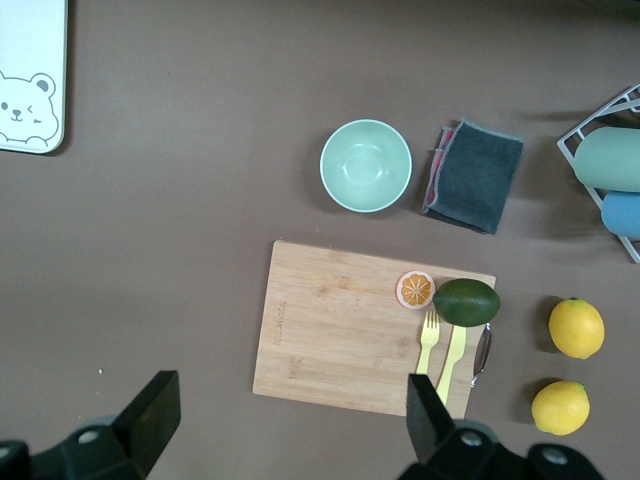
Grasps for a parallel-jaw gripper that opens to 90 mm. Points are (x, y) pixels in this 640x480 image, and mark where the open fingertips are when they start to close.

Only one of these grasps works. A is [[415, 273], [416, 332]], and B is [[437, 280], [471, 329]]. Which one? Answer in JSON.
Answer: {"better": "B", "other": "misses"}

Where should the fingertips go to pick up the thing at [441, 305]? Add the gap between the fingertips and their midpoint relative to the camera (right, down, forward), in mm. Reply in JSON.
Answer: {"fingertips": [[450, 327], [474, 272]], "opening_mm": 84, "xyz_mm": [195, 82, 538]}

